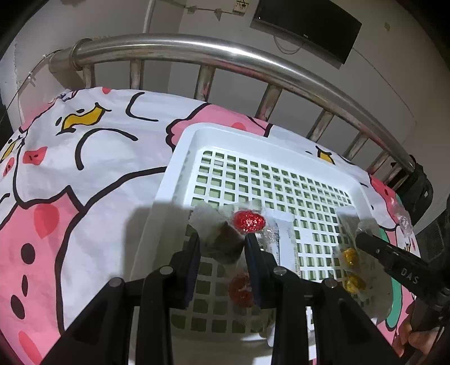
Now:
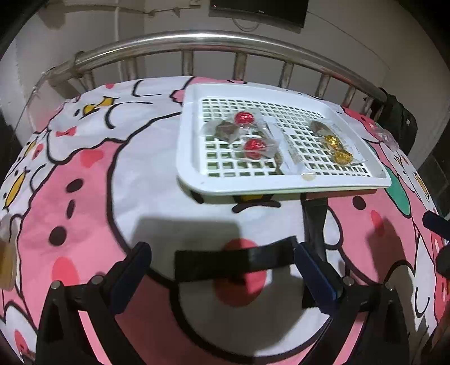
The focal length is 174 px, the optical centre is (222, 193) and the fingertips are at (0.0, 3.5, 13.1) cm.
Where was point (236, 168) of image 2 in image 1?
[211, 312]
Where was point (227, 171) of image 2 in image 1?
[197, 317]
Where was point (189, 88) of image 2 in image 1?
[190, 128]
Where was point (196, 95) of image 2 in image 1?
[197, 143]
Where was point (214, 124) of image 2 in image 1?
[203, 221]
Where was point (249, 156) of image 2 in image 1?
[233, 296]
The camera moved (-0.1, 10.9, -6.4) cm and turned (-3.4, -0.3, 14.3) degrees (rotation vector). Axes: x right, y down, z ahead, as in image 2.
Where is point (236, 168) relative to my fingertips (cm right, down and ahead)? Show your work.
Same point in image 1: (211, 312)
Lens distortion: too large to triangulate
Estimated depth ≈ 17.9 cm
Right of the camera = (x − centre x) × depth ÷ focal length = (236 − 222) × 17.9 ÷ 174 = 1.4 cm
Down from the camera = (y − centre y) × depth ÷ focal length = (168 − 193) × 17.9 ÷ 174 = -2.6 cm
From the fingertips = (right, down, depth) − fingertips = (1.4, -2.6, 17.9) − (0.0, 3.5, 13.1) = (1.4, -6.1, 4.8) cm
Would closing now pinch that exact spot? no
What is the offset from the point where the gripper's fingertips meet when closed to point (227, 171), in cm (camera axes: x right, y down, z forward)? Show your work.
Same point in image 1: (197, 317)
Lens distortion: too large to triangulate
Estimated depth ≈ 17.4 cm
Right of the camera = (x − centre x) × depth ÷ focal length = (227 − 222) × 17.4 ÷ 174 = 0.5 cm
Down from the camera = (y − centre y) × depth ÷ focal length = (171 − 193) × 17.4 ÷ 174 = -2.2 cm
From the fingertips = (right, down, depth) − fingertips = (0.5, -2.2, 17.4) − (0.0, 3.5, 13.1) = (0.5, -5.7, 4.3) cm
Would closing now pinch that exact spot? no
